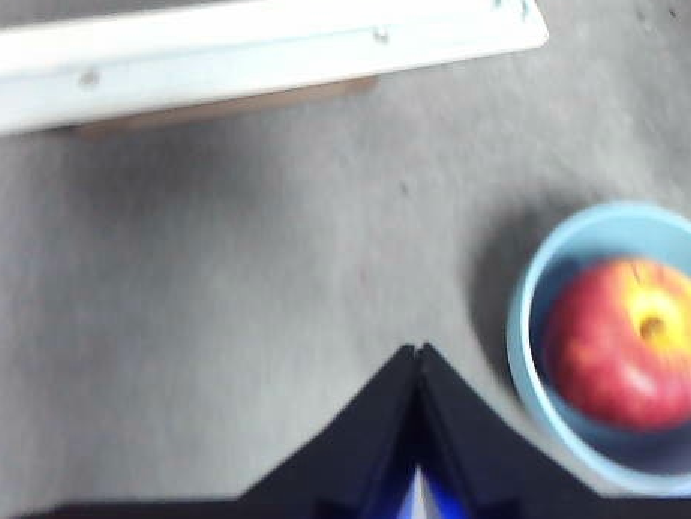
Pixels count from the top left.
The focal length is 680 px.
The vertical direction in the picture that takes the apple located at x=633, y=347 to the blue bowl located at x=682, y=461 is down.
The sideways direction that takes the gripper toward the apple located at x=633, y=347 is right.
